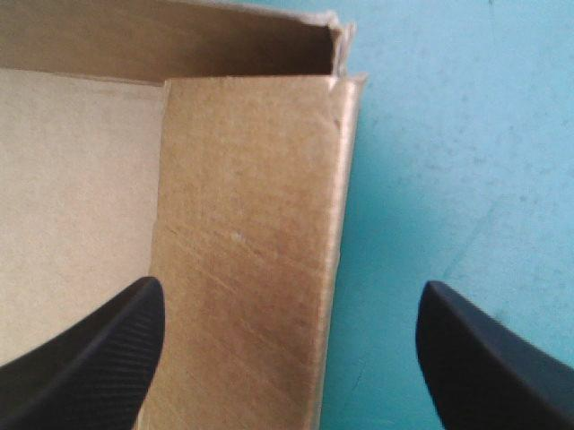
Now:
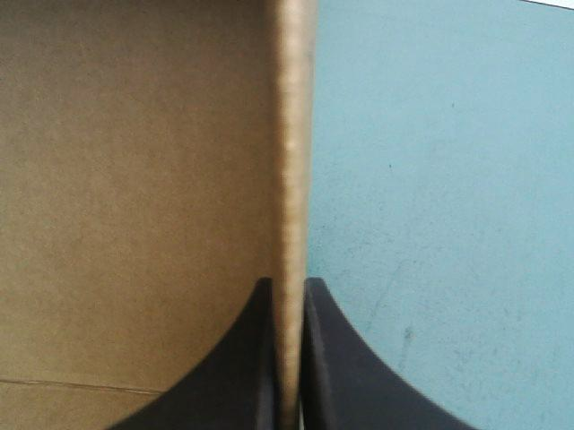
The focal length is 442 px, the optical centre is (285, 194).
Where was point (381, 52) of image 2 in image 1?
out of view
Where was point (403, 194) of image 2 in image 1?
[511, 67]
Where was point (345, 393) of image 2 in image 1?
on the gripper
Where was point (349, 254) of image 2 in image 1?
[398, 189]
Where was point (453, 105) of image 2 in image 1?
out of view
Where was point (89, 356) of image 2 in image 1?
out of view
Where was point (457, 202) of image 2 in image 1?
out of view
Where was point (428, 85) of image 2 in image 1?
out of view
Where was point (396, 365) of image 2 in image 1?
hidden
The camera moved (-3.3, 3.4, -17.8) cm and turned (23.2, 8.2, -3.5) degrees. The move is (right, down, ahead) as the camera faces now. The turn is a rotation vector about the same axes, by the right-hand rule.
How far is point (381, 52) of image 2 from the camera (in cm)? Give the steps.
Same point in image 1: out of view, so can't triangulate
Depth ≈ 44.5 cm
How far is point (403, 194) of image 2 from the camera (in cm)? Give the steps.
Same point in image 1: (511, 67)
Lens distortion: small
With the camera's turn undone = (511, 67) rotated by (-23.2, -8.2, 3.5) degrees = (433, 263)
Disparity in y = 263 - 194 = 69 px
Pixels from centre = 263 - 194 = 69 px
Depth = (focal length * move down - pixels from centre * move ahead) / disparity = (442 * 3.4 - 69 * (-17.8)) / 69 = (1502.8 - (-1228.2)) / 69 = 2731 / 69 = 39.6 cm
